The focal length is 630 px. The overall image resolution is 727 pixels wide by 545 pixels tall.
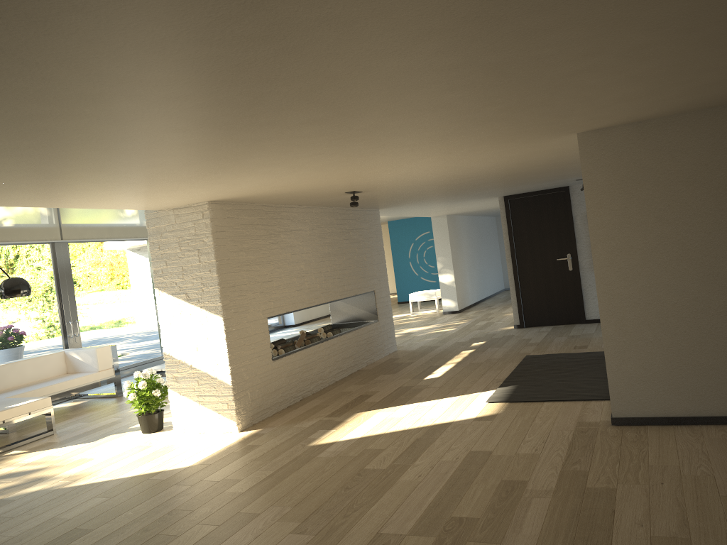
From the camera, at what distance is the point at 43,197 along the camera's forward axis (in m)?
3.98

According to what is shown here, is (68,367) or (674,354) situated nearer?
(674,354)

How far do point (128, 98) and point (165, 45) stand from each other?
51 cm

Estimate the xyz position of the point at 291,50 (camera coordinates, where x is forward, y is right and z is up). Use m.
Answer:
(1.87, -0.21, 0.64)

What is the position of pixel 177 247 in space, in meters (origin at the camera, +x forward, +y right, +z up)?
(5.40, -1.60, 0.15)

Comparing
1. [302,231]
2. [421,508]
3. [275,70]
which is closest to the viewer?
[275,70]

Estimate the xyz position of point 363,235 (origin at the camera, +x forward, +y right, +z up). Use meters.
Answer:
(8.05, 0.00, 0.37)

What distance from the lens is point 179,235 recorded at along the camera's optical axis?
5376mm

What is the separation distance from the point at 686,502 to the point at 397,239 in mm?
13692

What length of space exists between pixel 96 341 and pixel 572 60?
8.39m

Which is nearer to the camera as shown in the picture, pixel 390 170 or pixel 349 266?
pixel 390 170

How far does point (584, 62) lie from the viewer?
7.98 feet

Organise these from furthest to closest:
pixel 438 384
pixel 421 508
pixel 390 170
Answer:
pixel 438 384
pixel 390 170
pixel 421 508

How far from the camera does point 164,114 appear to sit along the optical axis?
2.40m

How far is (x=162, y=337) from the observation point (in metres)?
5.53

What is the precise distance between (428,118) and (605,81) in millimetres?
820

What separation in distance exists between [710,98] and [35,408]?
6.07 m

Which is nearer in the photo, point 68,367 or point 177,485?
point 177,485

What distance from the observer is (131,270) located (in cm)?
988

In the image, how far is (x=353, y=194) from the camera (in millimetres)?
6028

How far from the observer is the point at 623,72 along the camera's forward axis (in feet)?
8.76

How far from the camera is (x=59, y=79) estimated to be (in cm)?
186

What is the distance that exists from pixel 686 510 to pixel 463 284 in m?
10.2
